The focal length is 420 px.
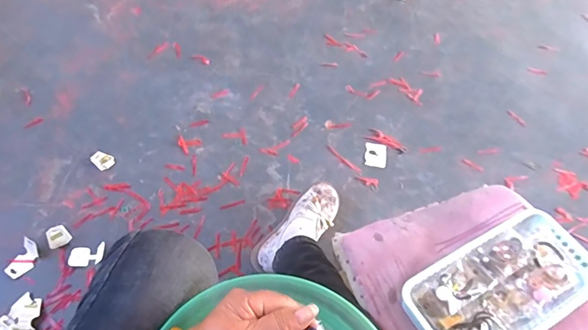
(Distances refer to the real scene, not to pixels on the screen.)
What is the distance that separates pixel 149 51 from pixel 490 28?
1.035 meters

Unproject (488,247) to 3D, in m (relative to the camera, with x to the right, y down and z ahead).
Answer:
(0.269, 0.117, 0.617)

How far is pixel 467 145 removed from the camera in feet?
3.704

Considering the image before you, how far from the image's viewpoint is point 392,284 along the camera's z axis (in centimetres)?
59.5

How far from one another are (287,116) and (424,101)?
0.381m

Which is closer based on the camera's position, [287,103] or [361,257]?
[361,257]

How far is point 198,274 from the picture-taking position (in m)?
0.406

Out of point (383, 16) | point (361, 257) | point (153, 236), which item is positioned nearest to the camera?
point (153, 236)

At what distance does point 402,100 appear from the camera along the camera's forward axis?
1179 millimetres

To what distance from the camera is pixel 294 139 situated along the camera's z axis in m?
1.051

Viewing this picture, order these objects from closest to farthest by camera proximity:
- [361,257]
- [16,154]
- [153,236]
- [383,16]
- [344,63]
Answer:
[153,236] < [361,257] < [16,154] < [344,63] < [383,16]

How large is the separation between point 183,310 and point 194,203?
561mm

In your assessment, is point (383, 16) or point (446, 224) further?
point (383, 16)

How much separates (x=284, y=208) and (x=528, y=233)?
0.466 metres

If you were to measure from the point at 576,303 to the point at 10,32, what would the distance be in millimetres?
1405

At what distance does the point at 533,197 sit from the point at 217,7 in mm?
1008

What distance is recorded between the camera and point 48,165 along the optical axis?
92.5cm

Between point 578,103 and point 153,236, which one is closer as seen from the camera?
point 153,236

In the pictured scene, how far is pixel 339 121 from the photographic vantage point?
1110 millimetres

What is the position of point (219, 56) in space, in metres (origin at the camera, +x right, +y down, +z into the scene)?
(-0.215, -0.307, 1.175)

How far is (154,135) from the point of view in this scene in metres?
1.027

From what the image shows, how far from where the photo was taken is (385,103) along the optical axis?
1.166m

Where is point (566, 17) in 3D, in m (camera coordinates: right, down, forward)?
(0.864, -0.472, 1.471)
